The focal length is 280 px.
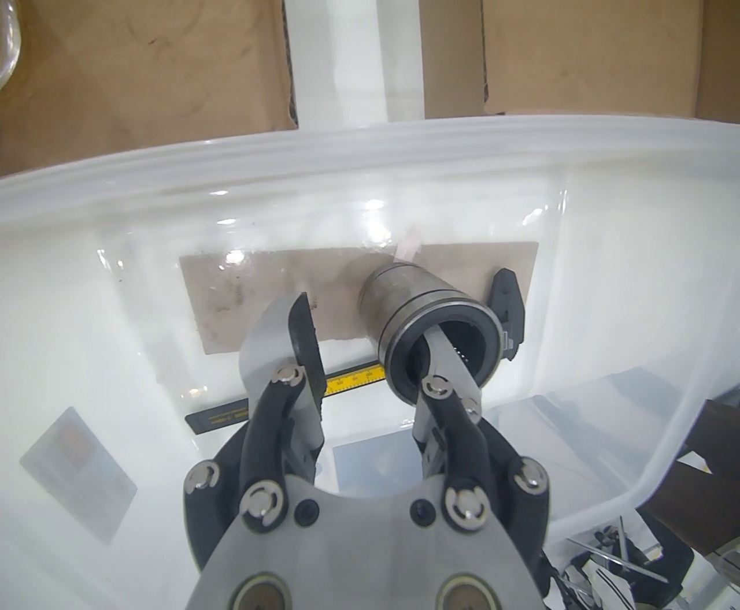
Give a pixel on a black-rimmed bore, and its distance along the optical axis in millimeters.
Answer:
(428, 312), 114 millimeters

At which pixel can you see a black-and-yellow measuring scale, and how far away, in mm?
[347,382], 186 mm

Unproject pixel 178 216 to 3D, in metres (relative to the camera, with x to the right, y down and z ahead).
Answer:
(-0.094, -0.051, 0.136)

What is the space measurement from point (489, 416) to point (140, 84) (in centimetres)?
29.7

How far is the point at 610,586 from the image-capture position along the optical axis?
1414 mm

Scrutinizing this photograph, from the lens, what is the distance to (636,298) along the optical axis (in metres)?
0.216

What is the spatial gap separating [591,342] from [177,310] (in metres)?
0.307

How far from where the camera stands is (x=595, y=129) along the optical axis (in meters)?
0.064

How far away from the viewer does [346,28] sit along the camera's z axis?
0.120 metres

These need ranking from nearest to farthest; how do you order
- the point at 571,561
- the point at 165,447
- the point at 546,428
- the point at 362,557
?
the point at 362,557 → the point at 165,447 → the point at 546,428 → the point at 571,561

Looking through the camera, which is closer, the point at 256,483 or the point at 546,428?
the point at 256,483

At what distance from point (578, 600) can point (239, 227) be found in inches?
115.04

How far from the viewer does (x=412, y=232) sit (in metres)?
0.162

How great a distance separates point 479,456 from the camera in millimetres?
71

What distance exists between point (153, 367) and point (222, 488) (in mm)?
134

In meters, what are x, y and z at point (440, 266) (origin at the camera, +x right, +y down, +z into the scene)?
(0.048, -0.031, 0.174)

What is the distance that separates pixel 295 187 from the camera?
0.462 feet

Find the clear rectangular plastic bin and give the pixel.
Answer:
(347,144)

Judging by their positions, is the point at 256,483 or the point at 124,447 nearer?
the point at 256,483

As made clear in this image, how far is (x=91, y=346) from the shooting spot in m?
0.153
